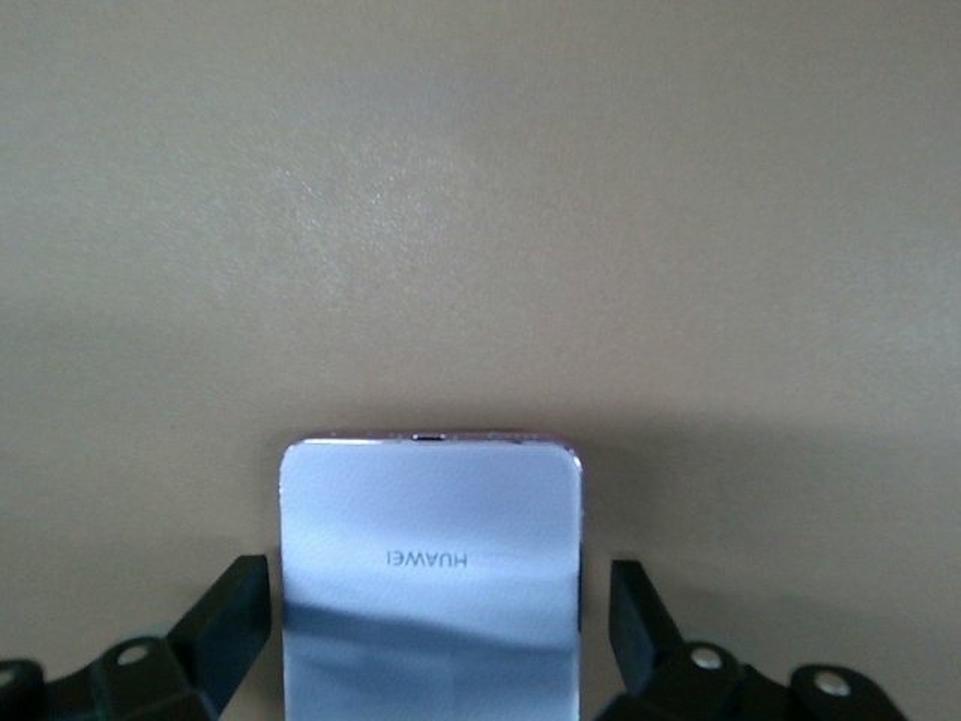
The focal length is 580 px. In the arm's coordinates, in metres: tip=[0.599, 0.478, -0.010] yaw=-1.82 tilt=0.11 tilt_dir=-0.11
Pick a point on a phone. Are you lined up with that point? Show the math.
Phone: pixel (431, 544)
Spot straight below the gripper: (445, 574)
Error right in the picture ≈ -0.002 m
Error up in the picture ≈ 0.016 m
Picture right, in the arm's axes = (cos(yaw), sin(yaw)) = (cos(-1.82), sin(-1.82)) = (-0.247, -0.969)
Picture up, in the arm's axes = (-sin(yaw), cos(yaw)) = (0.969, -0.247)
Move = error right × picture right + error up × picture up = -0.002 × (-0.247, -0.969) + 0.016 × (0.969, -0.247) = (0.016, -0.002) m
Target = tip + move = (0.599, 0.478) + (0.016, -0.002) = (0.615, 0.476) m
Length of the move = √(0.016² + (-0.002)²) = 0.016 m
Lined up (within 0.02 m)? 0.016 < 0.02, so yes
